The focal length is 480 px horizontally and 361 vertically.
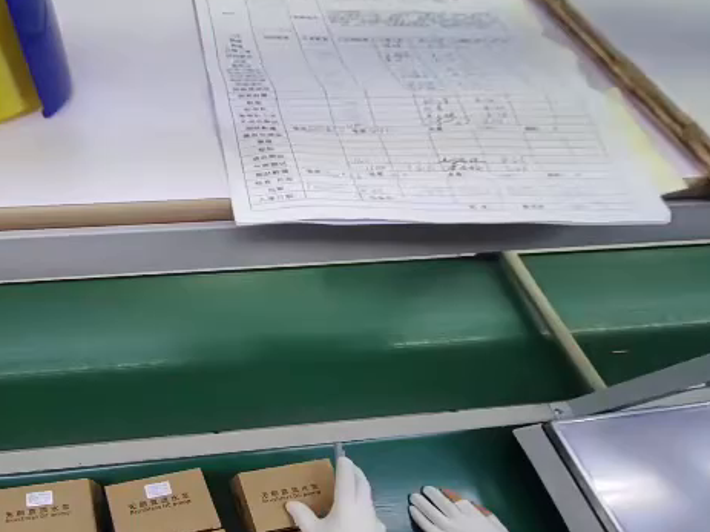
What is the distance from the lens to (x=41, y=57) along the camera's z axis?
0.244 meters

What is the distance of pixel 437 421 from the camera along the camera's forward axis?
71.8 cm

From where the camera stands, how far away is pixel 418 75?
0.348 metres

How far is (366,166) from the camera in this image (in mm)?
273

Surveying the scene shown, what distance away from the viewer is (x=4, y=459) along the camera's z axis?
0.430 metres

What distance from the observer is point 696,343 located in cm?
105.1

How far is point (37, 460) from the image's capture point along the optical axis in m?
0.441

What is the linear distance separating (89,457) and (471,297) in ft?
2.690

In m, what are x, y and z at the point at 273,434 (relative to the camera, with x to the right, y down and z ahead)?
(-0.090, 0.271, 0.561)

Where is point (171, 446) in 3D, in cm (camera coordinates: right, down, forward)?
(-20.9, 27.9, 50.6)

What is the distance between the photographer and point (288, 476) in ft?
1.777

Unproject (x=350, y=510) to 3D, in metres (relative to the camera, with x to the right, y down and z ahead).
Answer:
(0.009, 0.352, 0.489)

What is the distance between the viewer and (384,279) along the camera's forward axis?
3.452 feet
